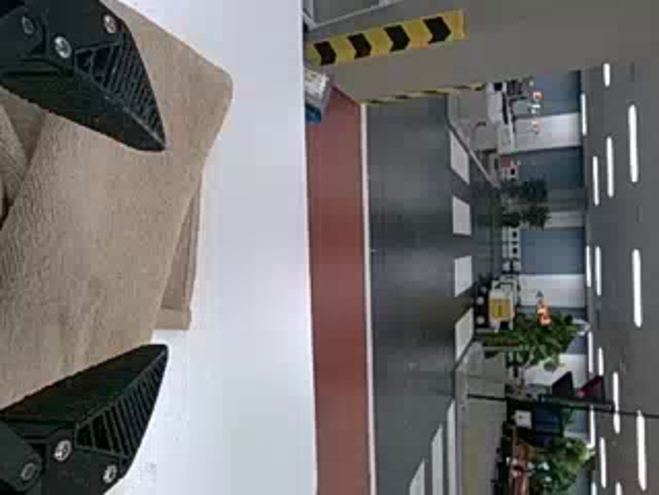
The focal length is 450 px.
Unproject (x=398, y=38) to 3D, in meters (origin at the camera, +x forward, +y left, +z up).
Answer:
(2.098, -0.327, 0.990)

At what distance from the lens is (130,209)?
0.285 metres

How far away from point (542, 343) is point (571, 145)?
7.380 m

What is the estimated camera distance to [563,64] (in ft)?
7.763

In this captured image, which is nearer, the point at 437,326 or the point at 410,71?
the point at 410,71

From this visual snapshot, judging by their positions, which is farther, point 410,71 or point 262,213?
point 410,71

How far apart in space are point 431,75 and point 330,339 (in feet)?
5.237

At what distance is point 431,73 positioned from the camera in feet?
8.067

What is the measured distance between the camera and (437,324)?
532.2cm

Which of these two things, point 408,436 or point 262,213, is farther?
point 408,436

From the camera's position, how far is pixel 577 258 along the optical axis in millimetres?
13056

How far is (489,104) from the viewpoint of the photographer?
6952 millimetres

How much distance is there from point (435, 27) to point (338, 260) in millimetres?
1360

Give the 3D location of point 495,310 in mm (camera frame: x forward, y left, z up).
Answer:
(8286, -3095, -1174)

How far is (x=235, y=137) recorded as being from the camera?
1.388 ft

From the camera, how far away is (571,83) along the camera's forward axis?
12.737 metres

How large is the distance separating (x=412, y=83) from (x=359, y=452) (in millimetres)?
2364

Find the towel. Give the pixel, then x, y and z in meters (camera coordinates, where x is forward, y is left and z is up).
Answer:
[99,248], at (0.260, 0.133, -0.001)
